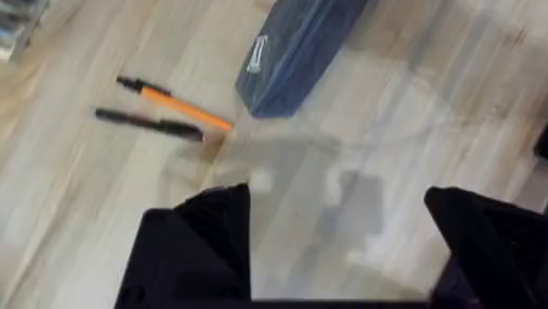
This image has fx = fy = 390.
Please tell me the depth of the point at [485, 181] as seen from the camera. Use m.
about 0.456 metres
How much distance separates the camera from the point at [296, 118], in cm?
about 45.2 centimetres
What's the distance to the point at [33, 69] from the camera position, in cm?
about 44.5 centimetres
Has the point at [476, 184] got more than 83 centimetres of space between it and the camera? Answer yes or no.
no
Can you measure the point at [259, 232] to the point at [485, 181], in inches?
about 10.4 inches
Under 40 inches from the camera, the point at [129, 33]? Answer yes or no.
yes
